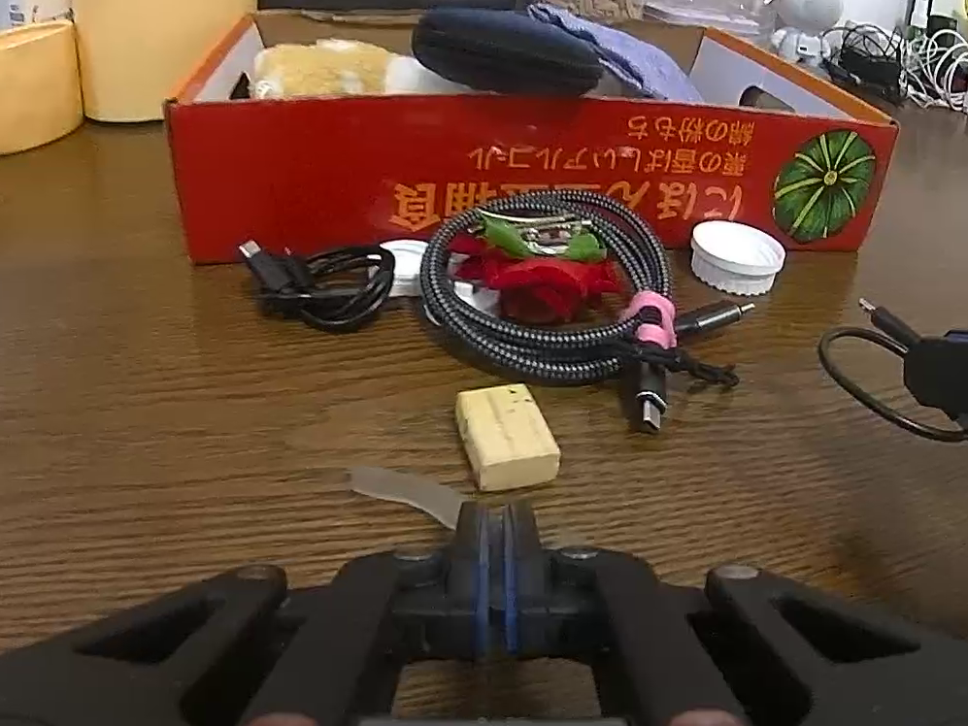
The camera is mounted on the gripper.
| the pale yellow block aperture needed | 0.02 meters |
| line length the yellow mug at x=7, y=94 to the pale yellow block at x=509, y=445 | 0.43 meters |
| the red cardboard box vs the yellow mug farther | the yellow mug |
